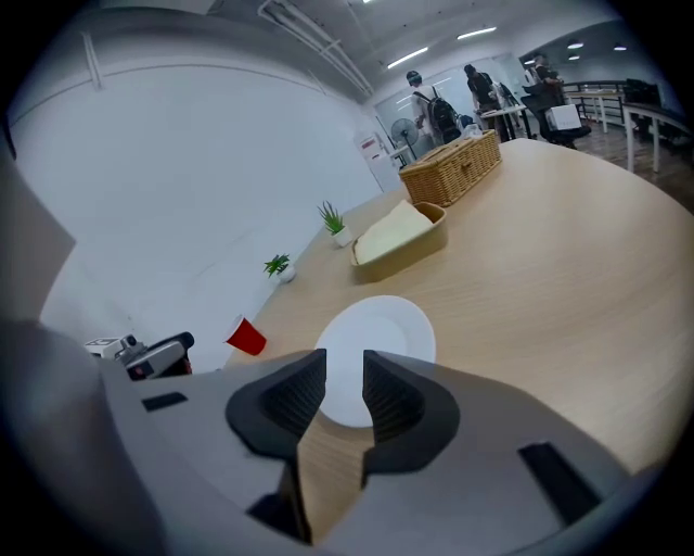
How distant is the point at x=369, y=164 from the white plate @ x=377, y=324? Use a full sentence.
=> The real-world distance between the white plate @ x=377, y=324 and the point at x=369, y=164 is approximately 250.1 cm.
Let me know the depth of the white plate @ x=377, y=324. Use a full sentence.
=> The white plate @ x=377, y=324 is at a depth of 20.3 cm.
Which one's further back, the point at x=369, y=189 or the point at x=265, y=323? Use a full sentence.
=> Looking at the point at x=369, y=189 and the point at x=265, y=323, the one further back is the point at x=369, y=189.
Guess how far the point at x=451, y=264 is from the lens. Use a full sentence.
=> The camera is separated from the point at x=451, y=264 by 20.1 cm.
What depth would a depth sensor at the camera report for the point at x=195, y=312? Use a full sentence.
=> The point at x=195, y=312 sits 38.1 cm from the camera.
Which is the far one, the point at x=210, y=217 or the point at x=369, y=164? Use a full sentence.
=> In terms of distance to the camera, between the point at x=210, y=217 and the point at x=369, y=164 the larger belongs to the point at x=369, y=164.
